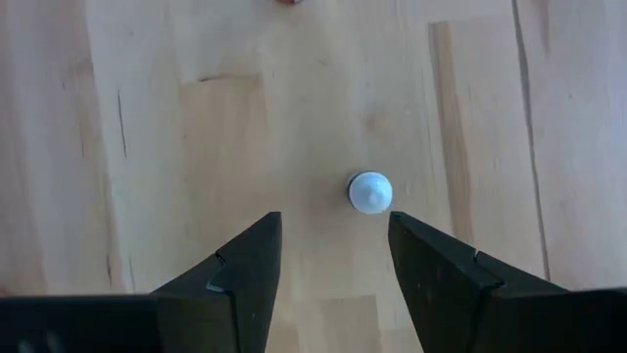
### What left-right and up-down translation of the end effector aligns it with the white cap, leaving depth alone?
right by 14 millimetres and up by 2 millimetres

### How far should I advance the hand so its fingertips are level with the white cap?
26 millimetres

